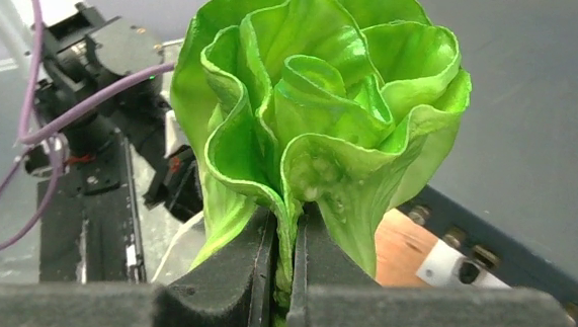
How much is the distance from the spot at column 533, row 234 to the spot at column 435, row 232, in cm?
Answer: Best guess: 5.7 centimeters.
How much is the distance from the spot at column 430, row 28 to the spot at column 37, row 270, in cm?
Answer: Best guess: 59.2 centimeters.
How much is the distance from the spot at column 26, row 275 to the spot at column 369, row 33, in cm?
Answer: Best guess: 58.1 centimeters.
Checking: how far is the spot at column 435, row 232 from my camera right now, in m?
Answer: It's roughly 0.268 meters from the lens.
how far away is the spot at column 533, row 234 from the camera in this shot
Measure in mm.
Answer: 228 millimeters from the camera.
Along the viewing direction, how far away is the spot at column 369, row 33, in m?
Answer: About 0.146 meters from the camera.
